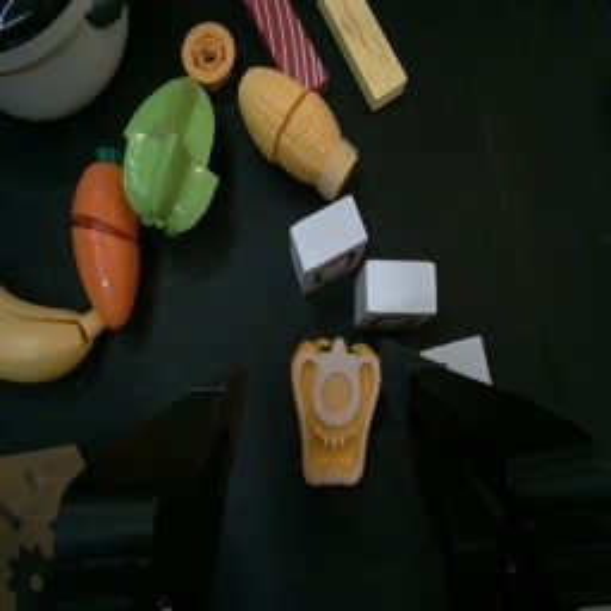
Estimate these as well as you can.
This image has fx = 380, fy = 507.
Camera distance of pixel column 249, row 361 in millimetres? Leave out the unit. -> 196
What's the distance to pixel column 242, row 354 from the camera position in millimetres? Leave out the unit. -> 196
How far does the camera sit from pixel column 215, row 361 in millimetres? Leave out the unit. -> 195
